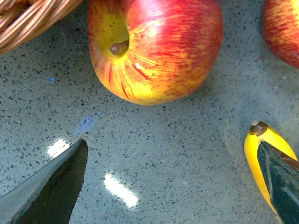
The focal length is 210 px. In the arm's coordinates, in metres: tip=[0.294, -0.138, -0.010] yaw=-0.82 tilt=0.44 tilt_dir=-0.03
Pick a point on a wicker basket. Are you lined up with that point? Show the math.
Wicker basket: at (30, 4)
Spot straight below the gripper: (133, 109)
Offset right in the image ≈ -0.057 m
Offset up in the image ≈ 0.060 m
Image right, in the arm's axes = (cos(yaw), sin(yaw)) = (cos(-0.82), sin(-0.82)) = (0.682, -0.731)
Image up, in the arm's axes = (-sin(yaw), cos(yaw)) = (0.731, 0.682)
Move = offset right × image right + offset up × image up = -0.057 × (0.682, -0.731) + 0.060 × (0.731, 0.682) = (0.005, 0.083) m
Target = tip + move = (0.294, -0.138) + (0.005, 0.083) = (0.299, -0.055) m
Length of the move = √(0.005² + 0.083²) = 0.083 m
Lined up (within 0.02 m)? 0.083 ≥ 0.02, so no
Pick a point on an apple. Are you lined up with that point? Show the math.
Apple: at (154, 36)
Spot straight below the gripper: (133, 109)
Offset right in the image ≈ -0.012 m, ignoring height (the point only appears right of the landing spot because of the viewpoint)
Offset up in the image ≈ 0.051 m
Image right, in the arm's axes = (cos(yaw), sin(yaw)) = (cos(-0.82), sin(-0.82)) = (0.682, -0.731)
Image up, in the arm's axes = (-sin(yaw), cos(yaw)) = (0.731, 0.682)
Move = offset right × image right + offset up × image up = -0.012 × (0.682, -0.731) + 0.051 × (0.731, 0.682) = (0.029, 0.044) m
Target = tip + move = (0.294, -0.138) + (0.029, 0.044) = (0.323, -0.094) m
Length of the move = √(0.029² + 0.044²) = 0.053 m
Lined up (within 0.02 m)? 0.053 ≥ 0.02, so no
